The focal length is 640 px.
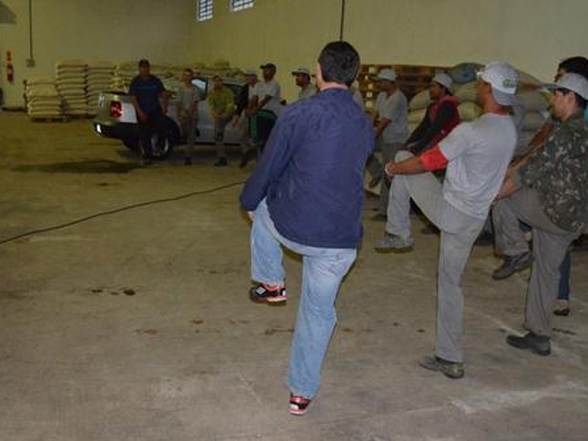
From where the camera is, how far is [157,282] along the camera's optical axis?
17.8 ft

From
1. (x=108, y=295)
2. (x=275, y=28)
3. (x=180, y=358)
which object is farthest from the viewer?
(x=275, y=28)

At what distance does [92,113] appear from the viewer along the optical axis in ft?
68.8

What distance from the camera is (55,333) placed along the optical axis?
14.0 feet

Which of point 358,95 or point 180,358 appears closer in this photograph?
point 180,358

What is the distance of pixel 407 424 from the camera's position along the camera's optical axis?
11.1 ft

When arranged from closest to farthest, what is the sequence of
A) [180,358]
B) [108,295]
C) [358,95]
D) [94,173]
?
[180,358] < [108,295] < [358,95] < [94,173]

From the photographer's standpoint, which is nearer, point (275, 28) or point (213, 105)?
point (213, 105)

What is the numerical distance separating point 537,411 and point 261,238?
182cm

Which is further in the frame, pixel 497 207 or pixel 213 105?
pixel 213 105

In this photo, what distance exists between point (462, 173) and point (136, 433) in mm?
2246

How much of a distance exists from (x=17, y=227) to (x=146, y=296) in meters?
2.70

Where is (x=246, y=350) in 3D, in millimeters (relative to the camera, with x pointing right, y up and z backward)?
(-310, -848, -4181)

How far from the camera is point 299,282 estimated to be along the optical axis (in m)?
5.69

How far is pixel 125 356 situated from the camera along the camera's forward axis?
3.99 meters

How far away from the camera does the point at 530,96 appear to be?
25.6 ft

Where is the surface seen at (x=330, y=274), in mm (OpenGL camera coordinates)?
(176, -260, -3117)

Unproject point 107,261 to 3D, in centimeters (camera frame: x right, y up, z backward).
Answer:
(-174, -38, -593)

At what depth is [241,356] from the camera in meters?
4.10

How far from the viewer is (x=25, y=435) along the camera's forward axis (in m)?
3.04

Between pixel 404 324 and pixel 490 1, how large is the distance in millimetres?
6281

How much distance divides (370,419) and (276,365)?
31.0 inches

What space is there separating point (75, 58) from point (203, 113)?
1386 cm
